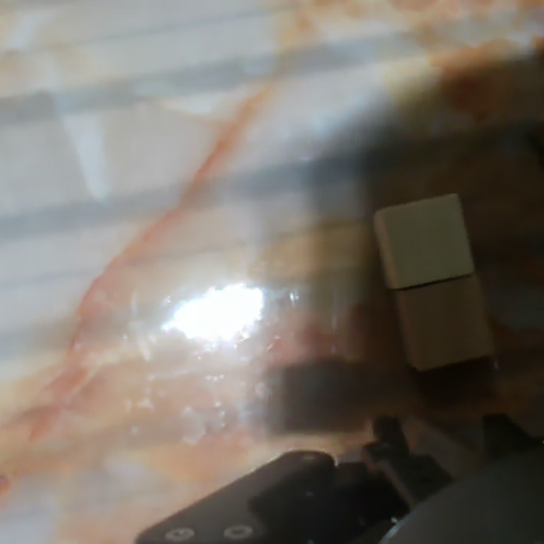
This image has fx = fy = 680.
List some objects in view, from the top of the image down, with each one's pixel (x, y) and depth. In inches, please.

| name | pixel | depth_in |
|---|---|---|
| beige wooden block | [422, 242] | 9.8 |
| beige wooden block | [443, 322] | 9.8 |

